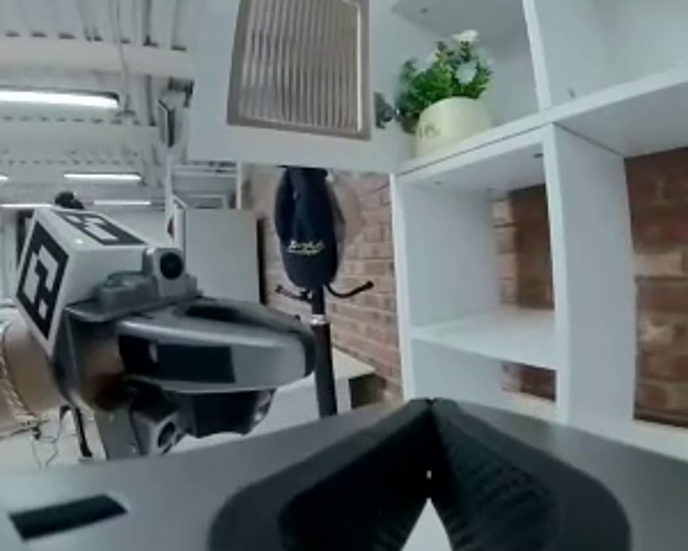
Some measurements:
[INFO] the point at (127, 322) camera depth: 17 centimeters
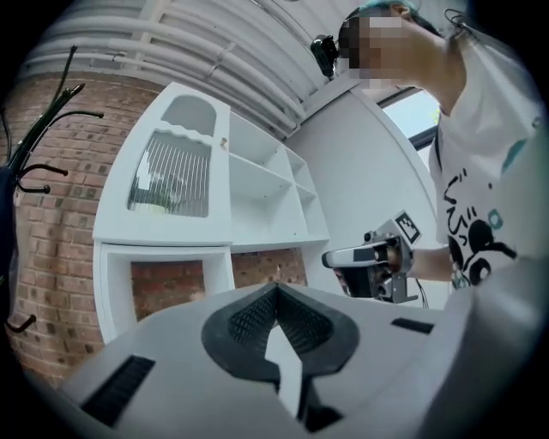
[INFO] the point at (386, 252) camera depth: 17 centimeters
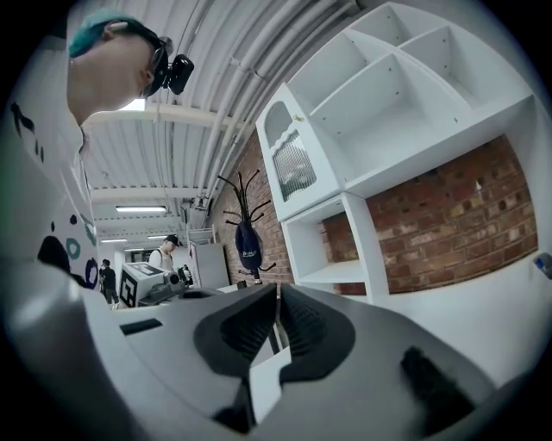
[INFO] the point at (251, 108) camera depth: 113 centimeters
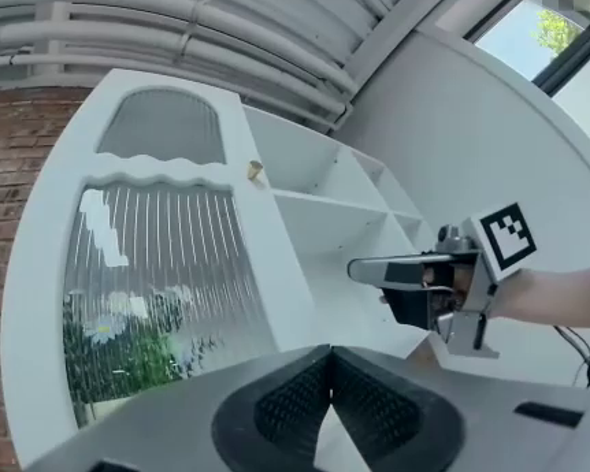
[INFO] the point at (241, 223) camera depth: 25 centimeters
